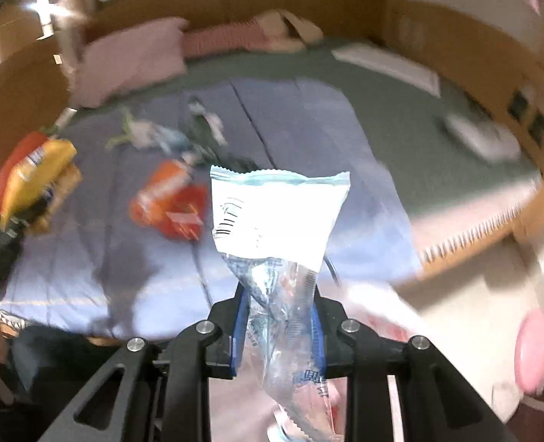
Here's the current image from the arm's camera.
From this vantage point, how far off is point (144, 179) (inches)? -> Around 16.0 in
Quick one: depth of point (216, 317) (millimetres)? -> Around 84 mm
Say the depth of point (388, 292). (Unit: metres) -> Around 0.220 m
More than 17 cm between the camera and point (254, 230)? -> No
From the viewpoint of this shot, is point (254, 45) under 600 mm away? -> No
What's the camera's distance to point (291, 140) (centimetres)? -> Around 45.1 cm
